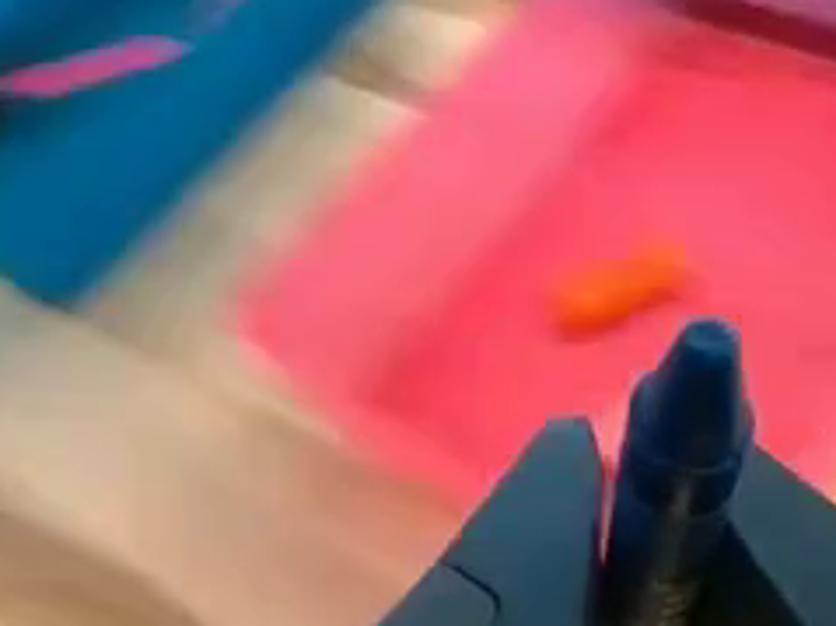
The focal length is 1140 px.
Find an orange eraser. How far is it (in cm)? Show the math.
Location: (631, 285)
Edge pixels: (554, 311), (686, 267)
Size in the image = sqrt((686 - 554)^2 + (311 - 267)^2) = 139 px
True size ≈ 5.1 cm
Depth = focal length * true size / size in the image = 1140 * 5.1 / 139 = 41.8 cm
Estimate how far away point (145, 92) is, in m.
0.47
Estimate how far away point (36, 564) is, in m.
0.41
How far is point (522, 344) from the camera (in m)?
0.42
